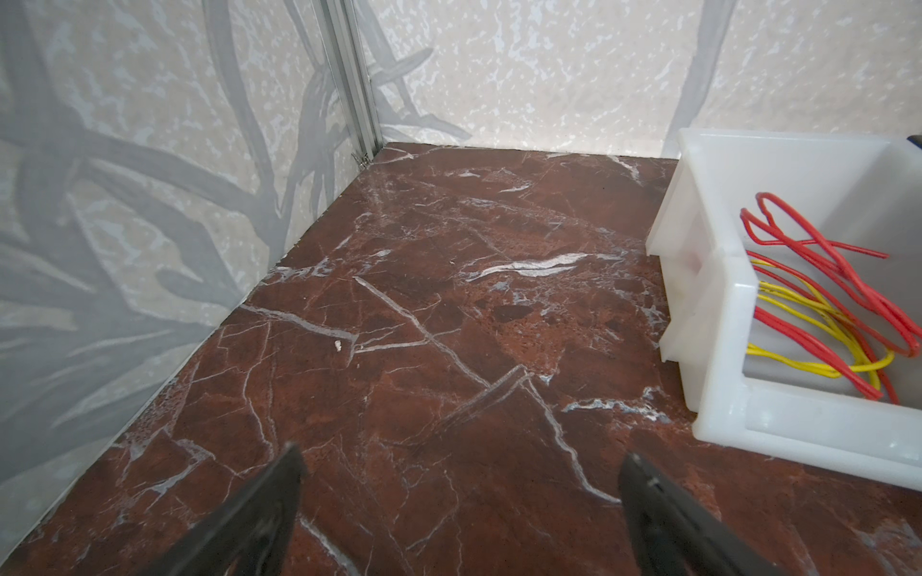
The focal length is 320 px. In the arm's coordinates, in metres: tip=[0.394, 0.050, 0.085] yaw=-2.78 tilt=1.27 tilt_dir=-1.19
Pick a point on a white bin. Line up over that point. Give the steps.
White bin: pixel (798, 424)
Spot straight below the gripper: (469, 536)
Gap right in the image: about 0.138 m
Gap up in the image: about 0.025 m
Image right, in the arm's axes = (cos(yaw), sin(yaw)) = (cos(-2.78), sin(-2.78)) = (-0.935, -0.354)
Image up, in the arm's axes = (-sin(yaw), cos(yaw)) = (0.354, -0.935)
Move = gap right * image right + gap up * image up = 0.138 * (-0.935, -0.354) + 0.025 * (0.354, -0.935) = (-0.120, -0.072) m
Goal = tip + move = (0.394, 0.050) + (-0.120, -0.072) = (0.274, -0.022) m
Length of the move = sqrt((-0.120)^2 + (-0.072)^2) = 0.140 m
Lined up already (within 0.02 m)? 0.140 >= 0.02, so no
